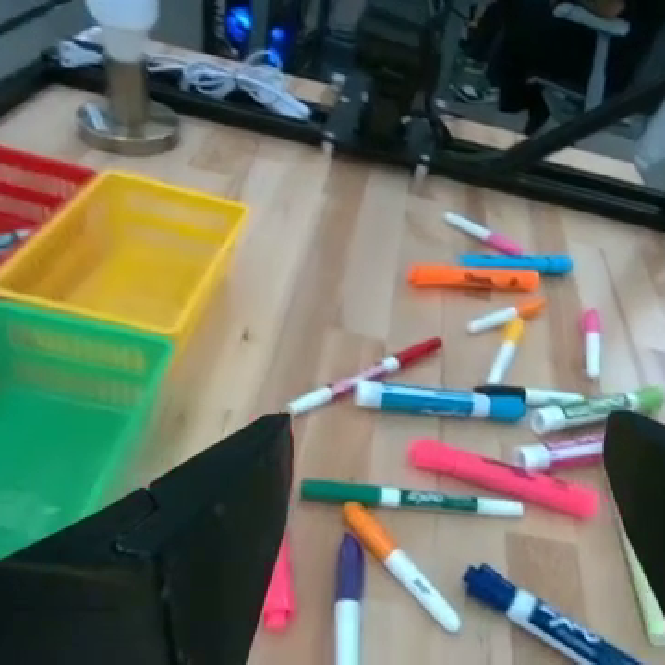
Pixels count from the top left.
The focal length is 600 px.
[request] With the photo rotated by one half turn, is the blue marker at pixel column 379, row 396 to the right or left of the blue cap at pixel column 484, row 582?
[reply] right
[request] Wiping the photo from its left edge toward its right edge, which gets reached sooner, the blue marker at pixel column 379, row 396 or the blue cap at pixel column 484, row 582?
[reply] the blue marker
